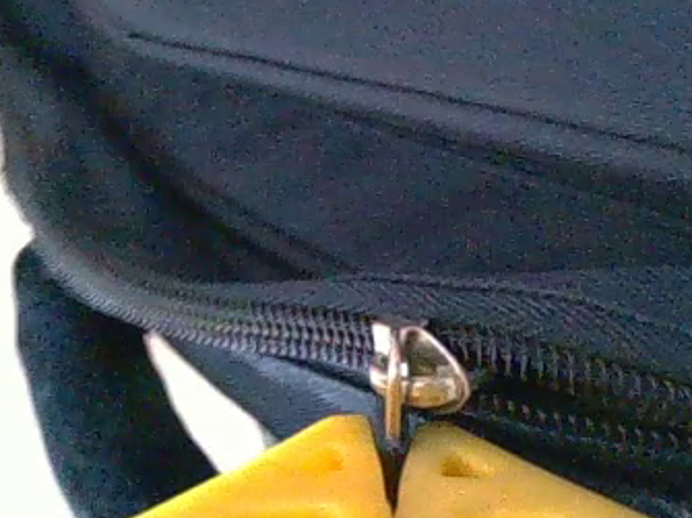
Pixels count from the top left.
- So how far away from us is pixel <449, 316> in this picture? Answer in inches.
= 3
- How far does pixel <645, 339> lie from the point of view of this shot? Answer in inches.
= 3
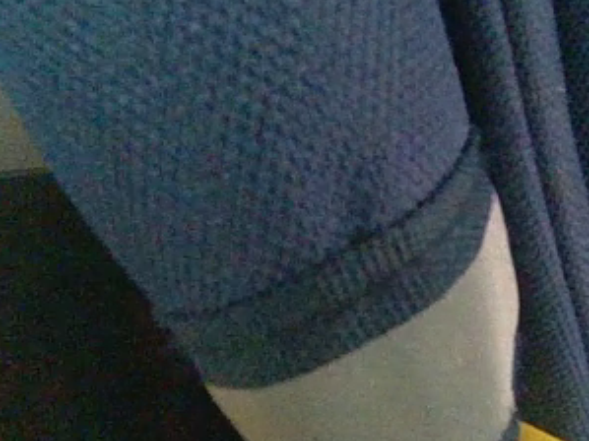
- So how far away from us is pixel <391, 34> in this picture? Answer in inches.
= 2
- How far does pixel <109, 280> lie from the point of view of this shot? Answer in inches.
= 5
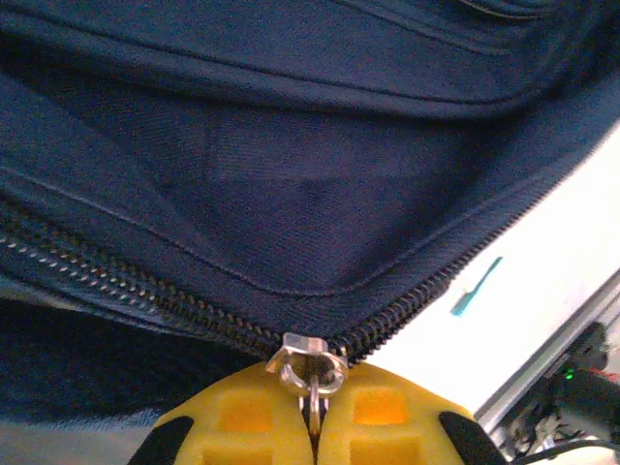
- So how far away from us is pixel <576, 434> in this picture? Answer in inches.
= 17
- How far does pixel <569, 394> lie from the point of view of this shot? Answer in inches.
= 16
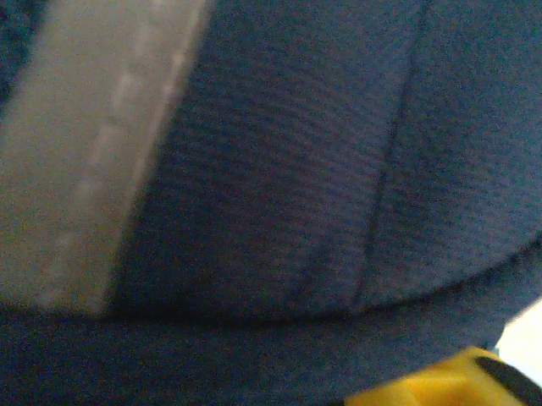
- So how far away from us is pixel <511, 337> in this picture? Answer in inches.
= 10
